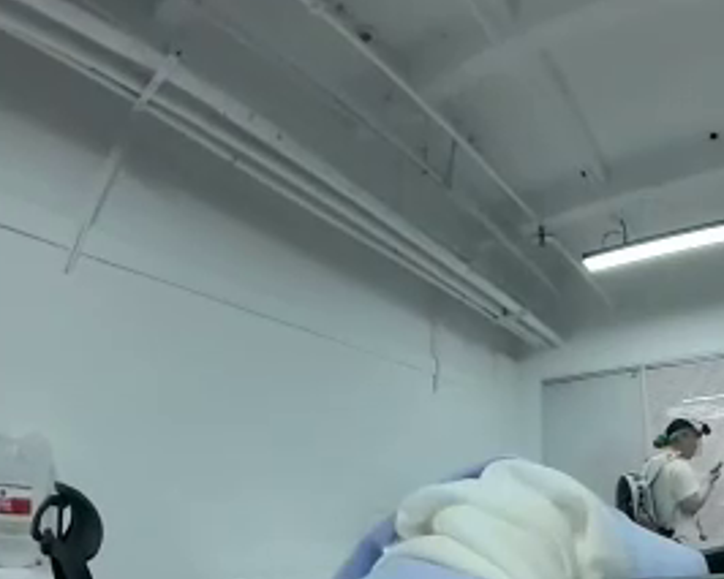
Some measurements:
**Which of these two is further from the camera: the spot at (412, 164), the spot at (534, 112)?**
spot at (412, 164)

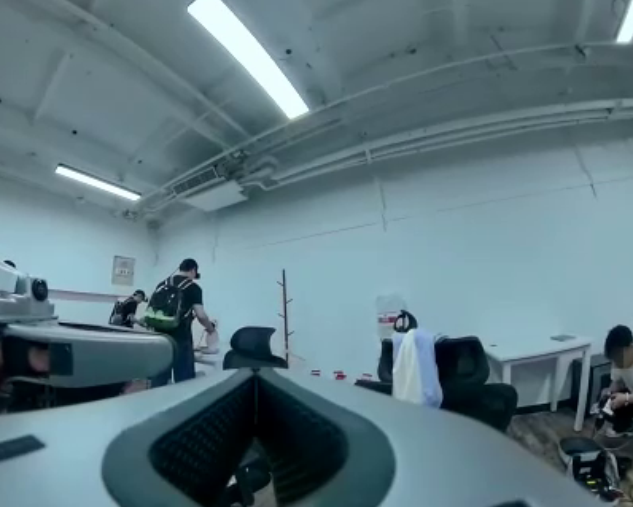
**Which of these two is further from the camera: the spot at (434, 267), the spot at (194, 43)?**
spot at (434, 267)

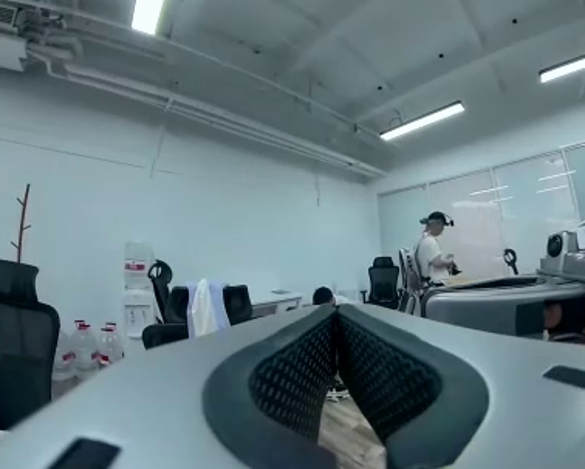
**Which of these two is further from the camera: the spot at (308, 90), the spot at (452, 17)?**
spot at (308, 90)

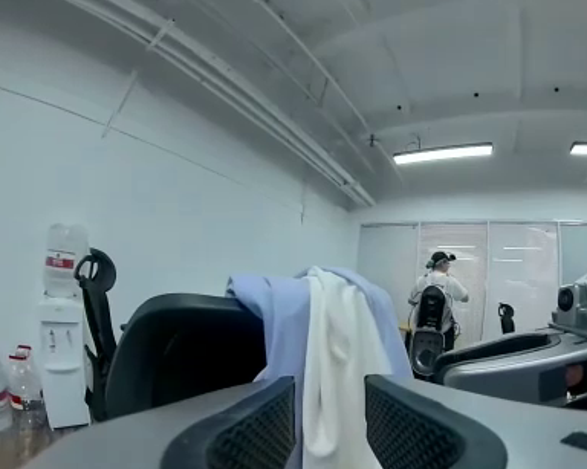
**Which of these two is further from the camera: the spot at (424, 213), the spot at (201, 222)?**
spot at (424, 213)

